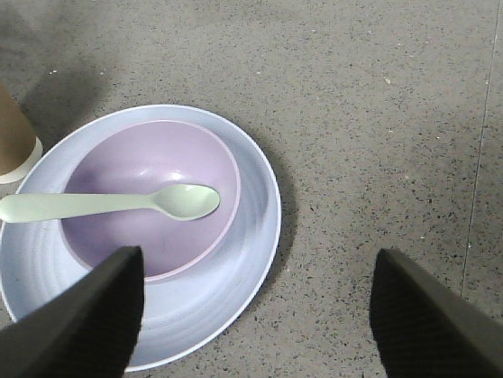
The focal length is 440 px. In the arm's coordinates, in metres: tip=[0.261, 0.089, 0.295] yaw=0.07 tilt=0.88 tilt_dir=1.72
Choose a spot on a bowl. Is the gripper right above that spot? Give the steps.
Bowl: pixel (151, 155)
Where the gripper would land: (280, 365)
Offset right in the picture ≈ -0.109 m
Offset up in the picture ≈ 0.165 m
Picture right, in the arm's axes = (cos(yaw), sin(yaw)) = (cos(0.07), sin(0.07)) = (0.998, 0.070)
Picture up, in the arm's axes = (-sin(yaw), cos(yaw)) = (-0.070, 0.998)
Move = offset right × picture right + offset up × picture up = -0.109 × (0.998, 0.070) + 0.165 × (-0.070, 0.998) = (-0.120, 0.157) m
Goal = tip + move = (0.261, 0.089) + (-0.120, 0.157) = (0.141, 0.246) m
Distance to move = √((-0.120)² + 0.157²) = 0.198 m
Lined up (within 0.02 m)? 0.198 ≥ 0.02, so no
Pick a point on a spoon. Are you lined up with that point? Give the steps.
Spoon: pixel (182, 201)
Where the gripper would land: (280, 365)
Offset right in the picture ≈ -0.078 m
Offset up in the picture ≈ 0.121 m
Picture right, in the arm's axes = (cos(yaw), sin(yaw)) = (cos(0.07), sin(0.07)) = (0.998, 0.070)
Picture up, in the arm's axes = (-sin(yaw), cos(yaw)) = (-0.070, 0.998)
Move = offset right × picture right + offset up × picture up = -0.078 × (0.998, 0.070) + 0.121 × (-0.070, 0.998) = (-0.086, 0.115) m
Goal = tip + move = (0.261, 0.089) + (-0.086, 0.115) = (0.175, 0.204) m
Distance to move = √((-0.086)² + 0.115²) = 0.144 m
Lined up (within 0.02 m)? 0.144 ≥ 0.02, so no
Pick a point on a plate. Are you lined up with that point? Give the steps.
Plate: pixel (190, 308)
Where the gripper would land: (280, 365)
Offset right in the picture ≈ -0.067 m
Offset up in the picture ≈ 0.038 m
Picture right, in the arm's axes = (cos(yaw), sin(yaw)) = (cos(0.07), sin(0.07)) = (0.998, 0.070)
Picture up, in the arm's axes = (-sin(yaw), cos(yaw)) = (-0.070, 0.998)
Move = offset right × picture right + offset up × picture up = -0.067 × (0.998, 0.070) + 0.038 × (-0.070, 0.998) = (-0.070, 0.033) m
Goal = tip + move = (0.261, 0.089) + (-0.070, 0.033) = (0.191, 0.122) m
Distance to move = √((-0.070)² + 0.033²) = 0.077 m
Lined up (within 0.02 m)? 0.077 ≥ 0.02, so no
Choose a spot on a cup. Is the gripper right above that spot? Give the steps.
Cup: pixel (7, 147)
Where the gripper would land: (280, 365)
Offset right in the picture ≈ -0.237 m
Offset up in the picture ≈ 0.174 m
Picture right, in the arm's axes = (cos(yaw), sin(yaw)) = (cos(0.07), sin(0.07)) = (0.998, 0.070)
Picture up, in the arm's axes = (-sin(yaw), cos(yaw)) = (-0.070, 0.998)
Move = offset right × picture right + offset up × picture up = -0.237 × (0.998, 0.070) + 0.174 × (-0.070, 0.998) = (-0.249, 0.157) m
Goal = tip + move = (0.261, 0.089) + (-0.249, 0.157) = (0.012, 0.246) m
Distance to move = √((-0.249)² + 0.157²) = 0.294 m
Lined up (within 0.02 m)? 0.294 ≥ 0.02, so no
